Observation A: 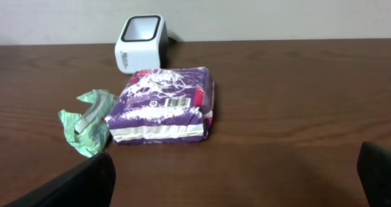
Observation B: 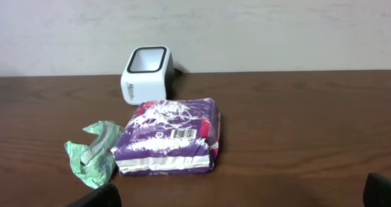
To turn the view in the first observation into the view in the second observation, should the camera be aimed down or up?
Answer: Up.
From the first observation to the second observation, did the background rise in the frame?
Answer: No.
